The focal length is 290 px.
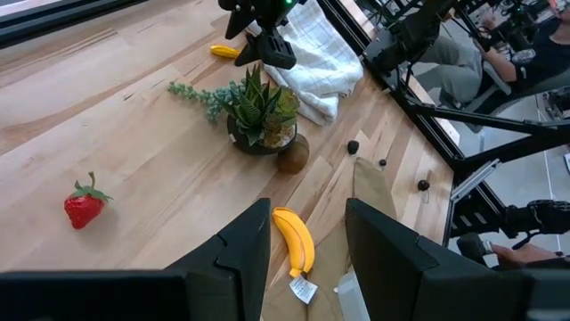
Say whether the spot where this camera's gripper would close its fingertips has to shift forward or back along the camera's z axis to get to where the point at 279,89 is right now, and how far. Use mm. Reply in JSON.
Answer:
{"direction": "forward", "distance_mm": 242}

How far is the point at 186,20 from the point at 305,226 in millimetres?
375

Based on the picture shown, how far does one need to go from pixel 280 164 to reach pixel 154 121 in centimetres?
18.6

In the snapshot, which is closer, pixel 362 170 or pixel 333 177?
pixel 333 177

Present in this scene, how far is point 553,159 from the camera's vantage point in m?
4.326

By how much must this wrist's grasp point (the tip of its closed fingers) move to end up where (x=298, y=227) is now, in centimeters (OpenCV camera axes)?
(0.7, 7.2, 29.5)

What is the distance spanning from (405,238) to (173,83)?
0.393 meters

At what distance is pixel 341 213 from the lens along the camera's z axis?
1.657 feet

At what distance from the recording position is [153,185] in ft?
1.128

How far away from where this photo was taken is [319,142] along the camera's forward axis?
53.9cm

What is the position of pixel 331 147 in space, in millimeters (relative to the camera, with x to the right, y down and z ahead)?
(86, -30, 553)

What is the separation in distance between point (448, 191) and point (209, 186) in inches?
25.60

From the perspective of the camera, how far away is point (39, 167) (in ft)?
0.943

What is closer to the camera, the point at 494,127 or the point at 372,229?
the point at 372,229

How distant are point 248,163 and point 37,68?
271 mm

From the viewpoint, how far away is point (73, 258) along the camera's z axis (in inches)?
10.89

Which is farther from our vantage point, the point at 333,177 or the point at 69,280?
the point at 333,177

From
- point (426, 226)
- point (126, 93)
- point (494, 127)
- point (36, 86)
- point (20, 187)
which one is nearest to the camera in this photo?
point (20, 187)

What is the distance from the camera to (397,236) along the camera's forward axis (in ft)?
0.242

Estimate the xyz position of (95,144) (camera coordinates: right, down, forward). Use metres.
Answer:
(-0.216, -0.021, 0.324)

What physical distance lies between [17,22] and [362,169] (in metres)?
0.545

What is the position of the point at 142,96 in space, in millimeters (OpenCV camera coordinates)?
(-189, -87, 375)

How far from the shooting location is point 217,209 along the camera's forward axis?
379 mm

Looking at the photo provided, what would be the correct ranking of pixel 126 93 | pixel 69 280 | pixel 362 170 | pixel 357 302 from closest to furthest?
pixel 69 280 → pixel 126 93 → pixel 357 302 → pixel 362 170

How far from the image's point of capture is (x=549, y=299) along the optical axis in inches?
1.41

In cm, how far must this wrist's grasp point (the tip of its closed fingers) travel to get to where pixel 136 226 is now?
27.8

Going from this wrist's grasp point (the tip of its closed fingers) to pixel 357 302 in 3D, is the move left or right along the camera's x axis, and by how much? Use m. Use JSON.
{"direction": "right", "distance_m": 0.088}
